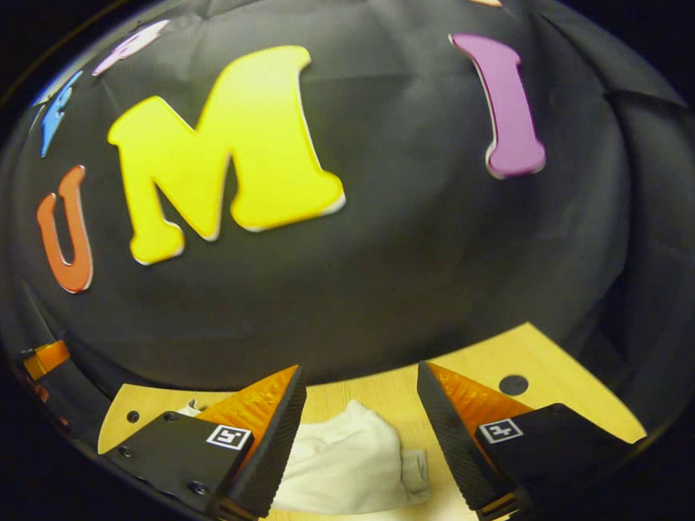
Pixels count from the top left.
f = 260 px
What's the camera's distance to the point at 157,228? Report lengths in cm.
31.0cm
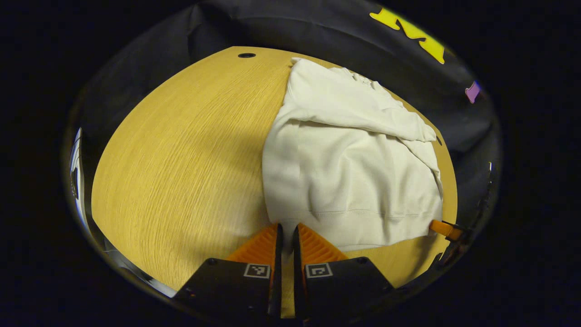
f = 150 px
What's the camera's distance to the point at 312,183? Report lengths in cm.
15.7cm
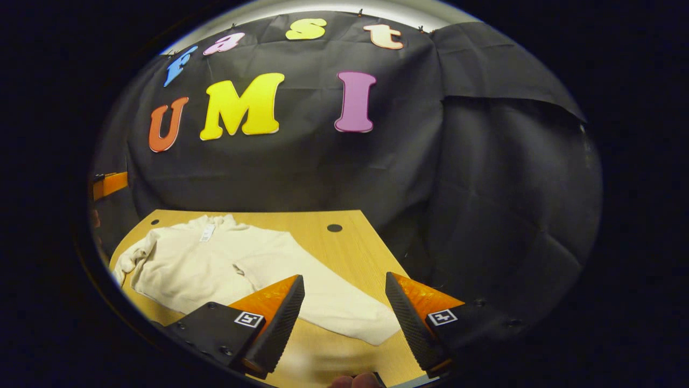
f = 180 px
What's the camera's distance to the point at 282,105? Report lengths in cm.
53.6cm
